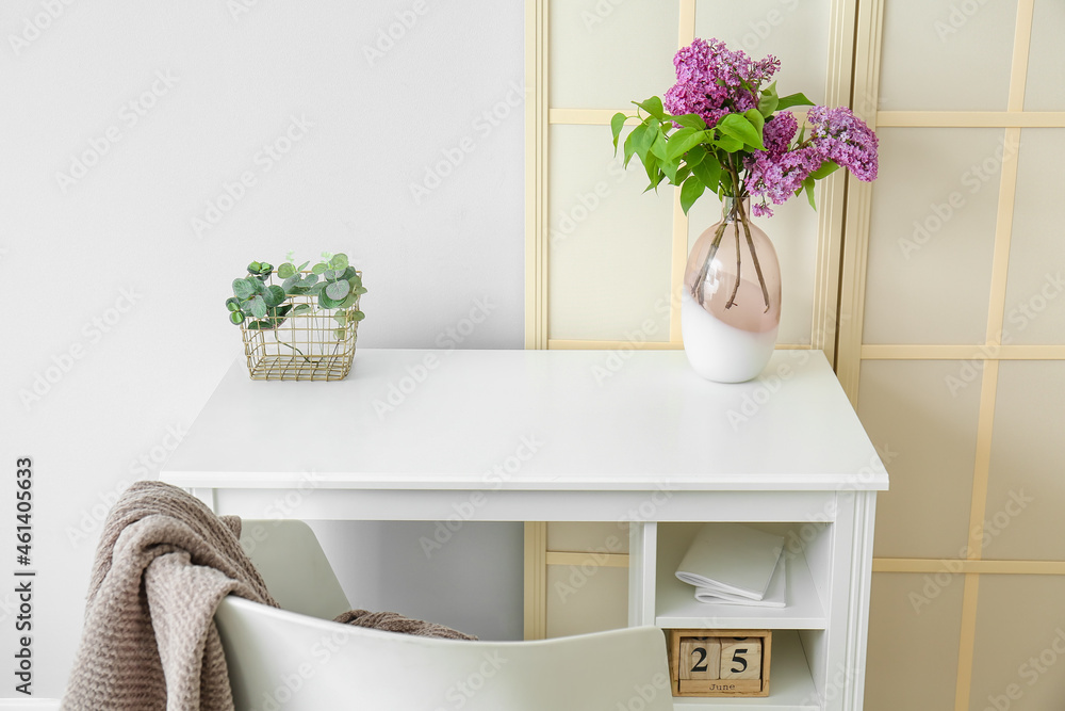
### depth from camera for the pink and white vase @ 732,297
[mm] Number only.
2255

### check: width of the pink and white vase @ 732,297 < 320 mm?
Yes.

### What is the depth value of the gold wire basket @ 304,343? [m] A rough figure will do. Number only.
2.45

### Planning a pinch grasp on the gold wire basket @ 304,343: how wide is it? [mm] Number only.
185

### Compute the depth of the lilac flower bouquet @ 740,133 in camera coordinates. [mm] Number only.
2128

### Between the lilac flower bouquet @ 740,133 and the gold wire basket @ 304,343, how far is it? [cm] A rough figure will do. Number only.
81

